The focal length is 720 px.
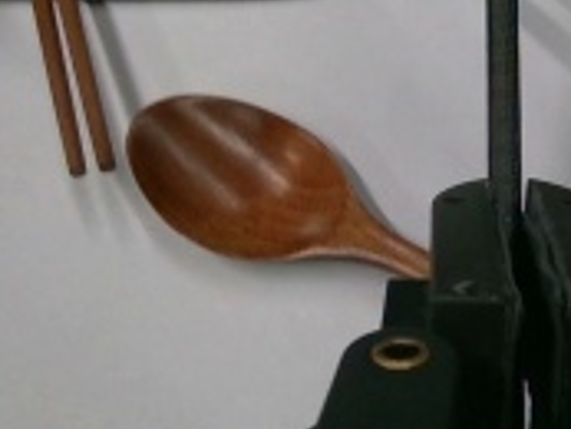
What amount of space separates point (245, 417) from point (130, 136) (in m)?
0.081

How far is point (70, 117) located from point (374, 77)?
0.089 meters

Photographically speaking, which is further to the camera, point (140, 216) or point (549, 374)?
point (140, 216)

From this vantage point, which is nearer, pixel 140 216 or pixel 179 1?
pixel 140 216

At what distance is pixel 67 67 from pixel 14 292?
0.252 feet

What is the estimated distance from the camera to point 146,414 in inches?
7.25

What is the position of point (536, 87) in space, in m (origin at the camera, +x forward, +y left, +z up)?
(0.197, -0.072, 0.037)

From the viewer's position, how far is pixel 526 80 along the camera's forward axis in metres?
0.199

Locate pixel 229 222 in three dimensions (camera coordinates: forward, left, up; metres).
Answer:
(0.189, 0.013, -0.002)

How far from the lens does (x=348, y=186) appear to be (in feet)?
0.608

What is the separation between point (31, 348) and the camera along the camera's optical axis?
0.203 m

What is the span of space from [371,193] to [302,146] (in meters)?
0.023

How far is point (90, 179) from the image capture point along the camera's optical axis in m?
0.227

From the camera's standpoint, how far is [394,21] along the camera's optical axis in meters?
0.225

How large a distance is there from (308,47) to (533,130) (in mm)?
78

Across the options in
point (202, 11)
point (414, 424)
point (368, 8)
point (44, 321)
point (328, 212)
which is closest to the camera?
point (414, 424)

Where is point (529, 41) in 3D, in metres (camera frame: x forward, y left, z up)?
(0.206, -0.073, 0.053)

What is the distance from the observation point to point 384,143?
203 mm

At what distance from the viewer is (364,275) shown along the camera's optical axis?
0.603 ft

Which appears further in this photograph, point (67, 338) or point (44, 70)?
point (44, 70)

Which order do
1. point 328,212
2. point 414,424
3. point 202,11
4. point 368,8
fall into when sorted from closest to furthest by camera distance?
point 414,424
point 328,212
point 368,8
point 202,11

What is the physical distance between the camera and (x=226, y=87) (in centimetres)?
23.1

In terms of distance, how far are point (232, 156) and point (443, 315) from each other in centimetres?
12.9
